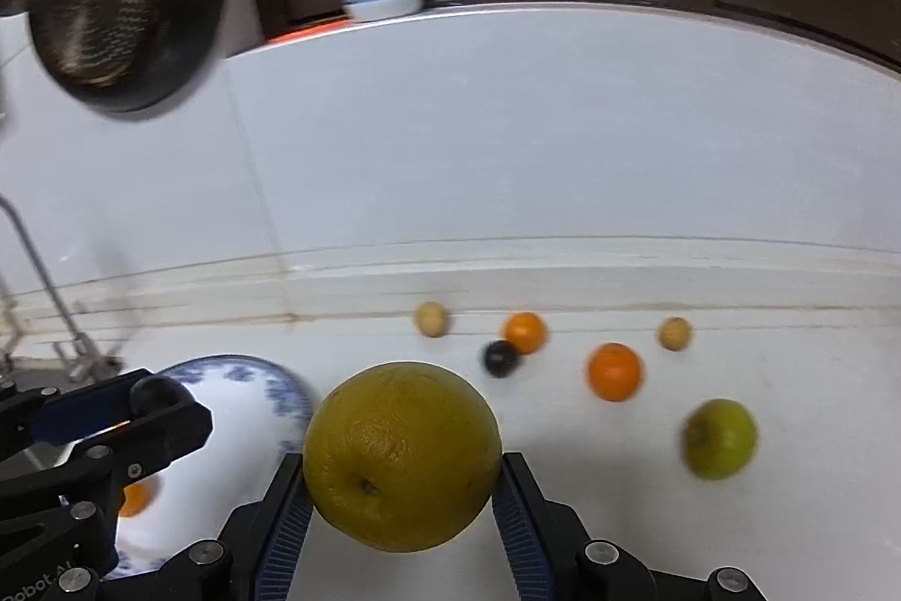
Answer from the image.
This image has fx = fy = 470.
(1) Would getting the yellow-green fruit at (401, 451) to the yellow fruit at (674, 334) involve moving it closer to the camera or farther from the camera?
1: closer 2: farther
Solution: 2
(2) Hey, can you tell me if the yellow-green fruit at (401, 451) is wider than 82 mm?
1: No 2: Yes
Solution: 1
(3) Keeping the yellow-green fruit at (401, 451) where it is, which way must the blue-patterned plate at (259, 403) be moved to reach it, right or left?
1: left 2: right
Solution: 2
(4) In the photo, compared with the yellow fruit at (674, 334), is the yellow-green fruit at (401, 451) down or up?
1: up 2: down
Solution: 2
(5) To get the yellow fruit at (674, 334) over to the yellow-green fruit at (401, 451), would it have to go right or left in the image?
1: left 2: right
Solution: 1
